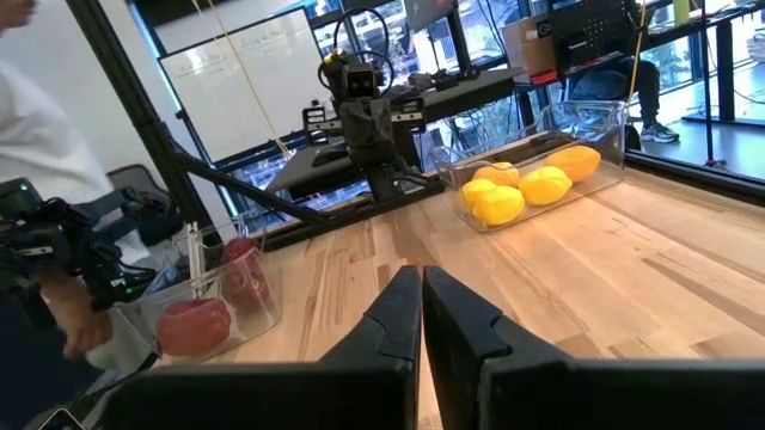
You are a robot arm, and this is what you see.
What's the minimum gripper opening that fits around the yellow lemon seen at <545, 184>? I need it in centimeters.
6.4 cm
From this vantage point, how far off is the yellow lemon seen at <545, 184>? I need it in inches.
21.2 in
